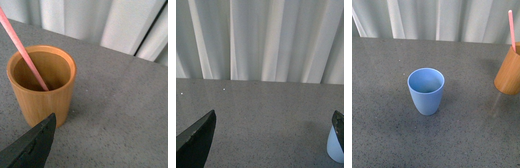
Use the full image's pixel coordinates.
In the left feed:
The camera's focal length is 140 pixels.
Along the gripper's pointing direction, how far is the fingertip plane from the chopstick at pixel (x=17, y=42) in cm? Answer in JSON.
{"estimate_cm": 9.7}
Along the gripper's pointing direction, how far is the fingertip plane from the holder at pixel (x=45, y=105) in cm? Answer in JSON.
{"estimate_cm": 6.0}
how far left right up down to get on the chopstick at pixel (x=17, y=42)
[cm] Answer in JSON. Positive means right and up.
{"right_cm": -10.9, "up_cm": 3.1}
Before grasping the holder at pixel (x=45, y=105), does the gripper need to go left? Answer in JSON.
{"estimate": true}
